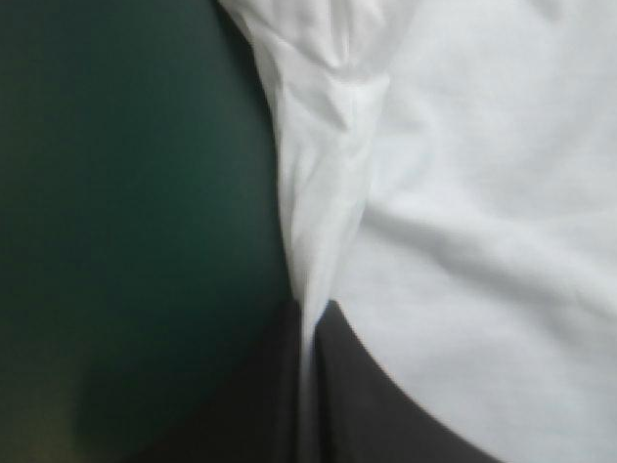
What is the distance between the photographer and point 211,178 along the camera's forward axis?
140mm

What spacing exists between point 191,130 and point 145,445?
0.09 m

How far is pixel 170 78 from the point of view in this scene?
0.14 meters

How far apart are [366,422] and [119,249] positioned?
9.3cm

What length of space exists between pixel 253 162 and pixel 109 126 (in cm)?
4.3

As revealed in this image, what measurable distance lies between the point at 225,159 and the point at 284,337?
0.212 feet

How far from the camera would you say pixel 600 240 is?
0.475 feet

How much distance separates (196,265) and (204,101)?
0.05 m

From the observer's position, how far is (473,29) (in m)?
0.15

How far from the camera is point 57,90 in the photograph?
0.14 meters

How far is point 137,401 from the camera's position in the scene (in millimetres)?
131

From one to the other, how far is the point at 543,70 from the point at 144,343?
0.14 meters

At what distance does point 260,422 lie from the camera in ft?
0.23

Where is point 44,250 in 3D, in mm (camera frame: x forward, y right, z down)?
(135, -73, 5)

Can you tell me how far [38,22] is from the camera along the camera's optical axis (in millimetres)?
139

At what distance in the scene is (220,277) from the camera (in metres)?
0.14

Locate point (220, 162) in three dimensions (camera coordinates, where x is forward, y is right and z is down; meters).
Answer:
(0.141, -0.026, -0.020)

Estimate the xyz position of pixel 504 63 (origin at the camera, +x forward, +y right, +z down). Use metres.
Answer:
(0.149, 0.061, -0.053)
